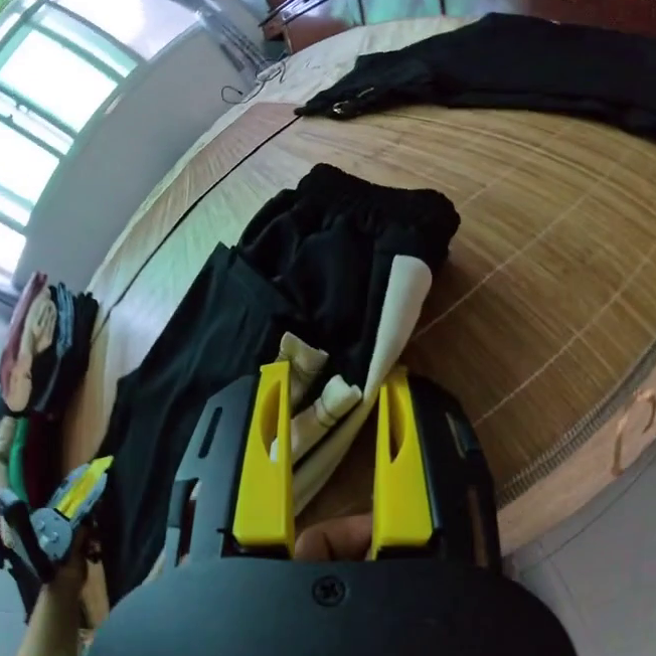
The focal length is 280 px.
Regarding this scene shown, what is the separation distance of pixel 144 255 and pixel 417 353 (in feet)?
2.587

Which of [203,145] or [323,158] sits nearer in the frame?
[323,158]

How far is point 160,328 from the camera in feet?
1.349

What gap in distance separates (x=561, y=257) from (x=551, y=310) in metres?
0.044

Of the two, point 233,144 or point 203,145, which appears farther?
point 203,145

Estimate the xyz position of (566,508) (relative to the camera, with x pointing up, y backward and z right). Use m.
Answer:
(-0.087, -0.092, 0.126)

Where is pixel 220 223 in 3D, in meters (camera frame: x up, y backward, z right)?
(0.183, -0.456, -0.182)

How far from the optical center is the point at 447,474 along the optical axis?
0.215 ft

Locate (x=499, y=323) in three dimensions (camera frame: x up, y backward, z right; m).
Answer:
(0.006, -0.152, 0.103)

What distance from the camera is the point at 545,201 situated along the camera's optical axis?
17.1 cm

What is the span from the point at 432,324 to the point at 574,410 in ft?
0.330

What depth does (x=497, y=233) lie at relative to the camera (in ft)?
0.595

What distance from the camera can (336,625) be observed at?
0.101ft

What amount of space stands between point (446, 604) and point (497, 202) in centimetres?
25.1

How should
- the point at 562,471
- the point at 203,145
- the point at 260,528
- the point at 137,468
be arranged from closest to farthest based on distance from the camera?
the point at 260,528, the point at 562,471, the point at 137,468, the point at 203,145

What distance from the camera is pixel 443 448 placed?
7.4 cm

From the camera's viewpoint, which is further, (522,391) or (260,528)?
(522,391)

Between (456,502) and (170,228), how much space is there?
30.43 inches

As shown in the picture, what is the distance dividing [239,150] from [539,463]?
2.665 ft

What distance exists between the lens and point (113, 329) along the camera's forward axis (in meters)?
0.591

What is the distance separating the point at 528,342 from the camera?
0.137 m

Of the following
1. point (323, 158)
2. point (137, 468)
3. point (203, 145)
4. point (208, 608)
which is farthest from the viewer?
point (203, 145)

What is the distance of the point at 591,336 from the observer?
11.8 cm
